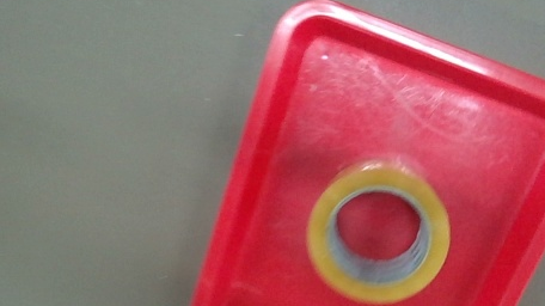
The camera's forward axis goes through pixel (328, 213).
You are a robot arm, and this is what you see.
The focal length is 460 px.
Find the tape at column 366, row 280 in the camera frame (x right, y down, z forward) and report its coordinates in mm.

31, 55, 382

